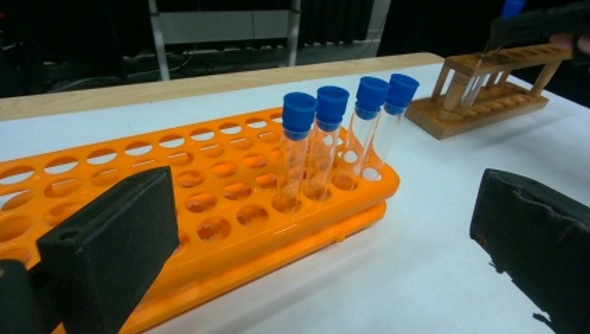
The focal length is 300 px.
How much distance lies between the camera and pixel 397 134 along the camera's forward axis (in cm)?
35.0

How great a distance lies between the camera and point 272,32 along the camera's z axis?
177.6 centimetres

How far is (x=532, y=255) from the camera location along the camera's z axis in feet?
0.22

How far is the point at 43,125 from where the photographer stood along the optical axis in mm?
295

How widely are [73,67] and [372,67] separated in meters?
1.75

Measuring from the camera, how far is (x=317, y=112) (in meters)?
0.15

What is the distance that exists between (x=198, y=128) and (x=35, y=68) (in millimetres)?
1796

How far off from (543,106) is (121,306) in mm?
573

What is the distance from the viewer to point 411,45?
4.417 feet

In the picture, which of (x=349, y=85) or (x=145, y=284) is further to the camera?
(x=349, y=85)

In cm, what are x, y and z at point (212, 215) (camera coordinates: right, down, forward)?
(-4.6, 2.7, 16.8)

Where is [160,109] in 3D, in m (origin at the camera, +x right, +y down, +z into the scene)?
(-0.151, -0.066, 0.340)

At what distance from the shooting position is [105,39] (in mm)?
1374

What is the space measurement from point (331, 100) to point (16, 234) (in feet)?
0.56

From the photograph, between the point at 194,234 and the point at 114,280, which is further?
the point at 194,234

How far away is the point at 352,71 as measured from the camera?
0.54 m

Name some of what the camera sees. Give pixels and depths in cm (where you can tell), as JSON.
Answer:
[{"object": "orange tube rack", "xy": [209, 202], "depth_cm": 18.3}, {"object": "wooden rack", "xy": [487, 91]}]

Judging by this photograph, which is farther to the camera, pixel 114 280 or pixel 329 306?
pixel 329 306
